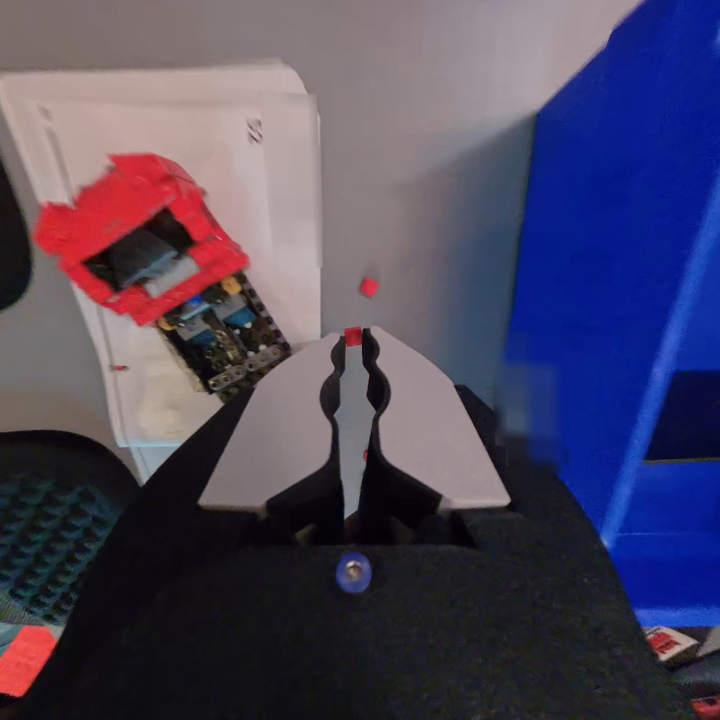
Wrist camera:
<question>Report the depth value at the spot at (215, 527). Use a full sentence.</question>
<answer>Along the camera's viewing axis, the spot at (215, 527) is 6 cm out.</answer>
<question>From this vantage point, how far off is the spot at (211, 135)? Use a full sentence.</question>
<answer>The camera is separated from the spot at (211, 135) by 14 cm.</answer>
<question>Not the pixel distance, the real one: how far is the spot at (239, 186) from the spot at (495, 86)? Use a full sentence.</question>
<answer>In the real scene, the spot at (239, 186) and the spot at (495, 86) are separated by 12 cm, point to point.</answer>
<question>Depth estimate for the spot at (598, 439), please. Use a full sentence.</question>
<answer>In this image, the depth of the spot at (598, 439) is roughly 10 cm.</answer>
<question>What depth would a depth sensor at the camera report for the spot at (604, 446)? Use a full sentence.</question>
<answer>The estimated depth of the spot at (604, 446) from the camera is 9 cm.</answer>
<question>If you measured straight from the spot at (78, 160) to the spot at (215, 527) with a ruler, what would you get? Use a full sentence.</question>
<answer>A straight line from the spot at (78, 160) to the spot at (215, 527) would be 18 cm long.</answer>
<question>If I'm looking through this camera, how far away is the spot at (78, 160)? Use a full sentence.</question>
<answer>The depth of the spot at (78, 160) is 14 cm.</answer>
<question>The spot at (211, 135) from the spot at (604, 446), distance? Use a full sentence.</question>
<answer>In the real scene, the spot at (211, 135) and the spot at (604, 446) are separated by 20 cm, point to point.</answer>
